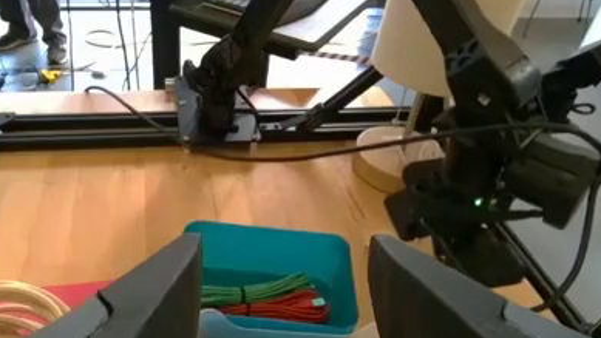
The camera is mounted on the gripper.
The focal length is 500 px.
point (88, 329) range from camera (m) = 0.061
sensor-to-point (37, 116) distance (m) = 0.765
dist point (88, 329) to point (0, 54) (m) = 3.044
closest between point (34, 76) and point (61, 121) = point (61, 121)
depth reading for point (0, 54) (m) = 2.554
